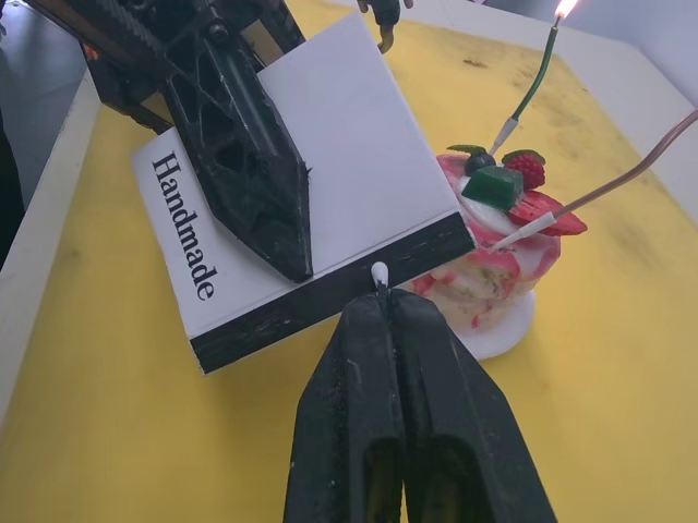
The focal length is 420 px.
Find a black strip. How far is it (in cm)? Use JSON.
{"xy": [437, 244], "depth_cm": 10.4}
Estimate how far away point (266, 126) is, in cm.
10.7
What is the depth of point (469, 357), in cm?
7.3
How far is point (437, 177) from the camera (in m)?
0.104
